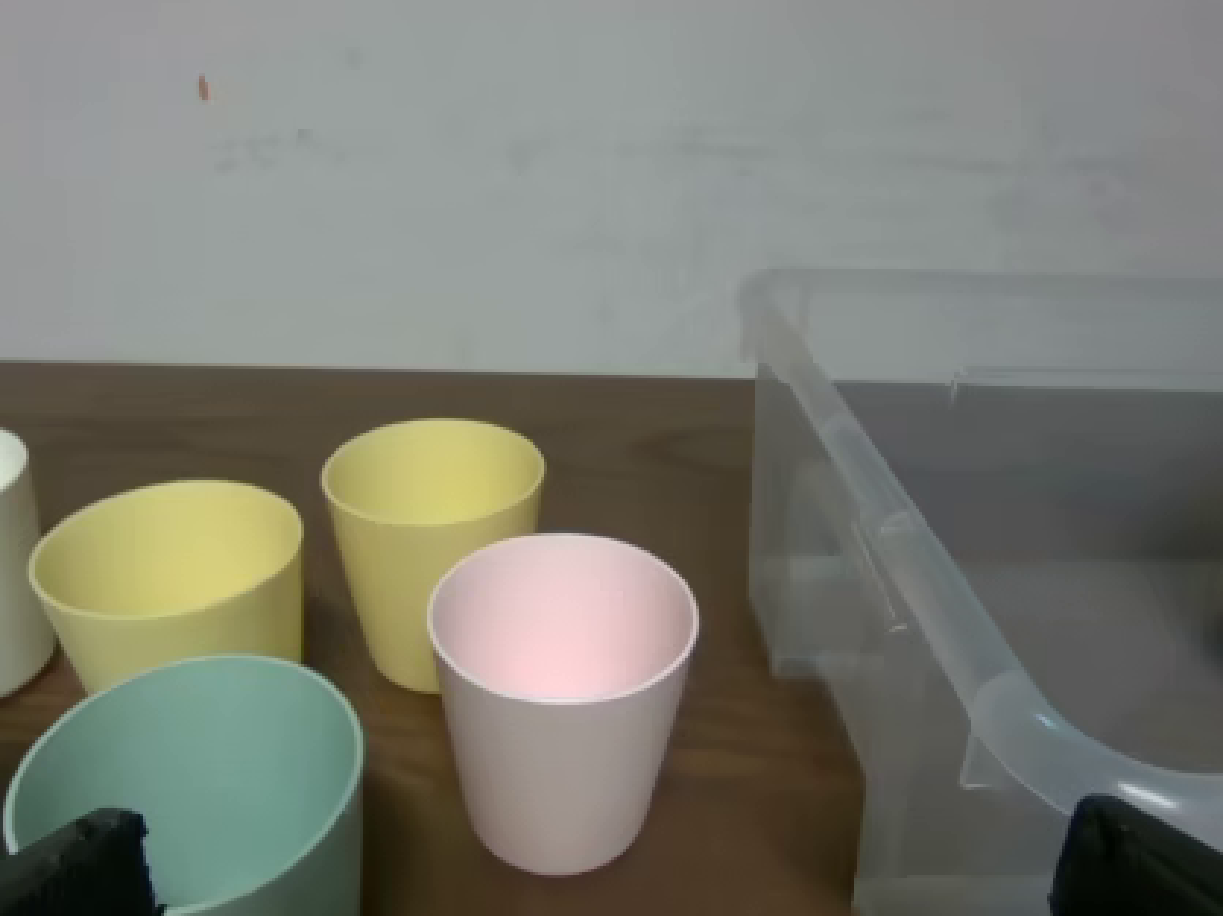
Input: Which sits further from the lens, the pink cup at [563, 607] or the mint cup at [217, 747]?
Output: the pink cup
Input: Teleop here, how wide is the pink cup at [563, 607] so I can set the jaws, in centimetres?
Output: 7 centimetres
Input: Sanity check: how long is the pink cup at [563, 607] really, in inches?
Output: 4 inches
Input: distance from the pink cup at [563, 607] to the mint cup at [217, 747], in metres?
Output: 0.11 metres
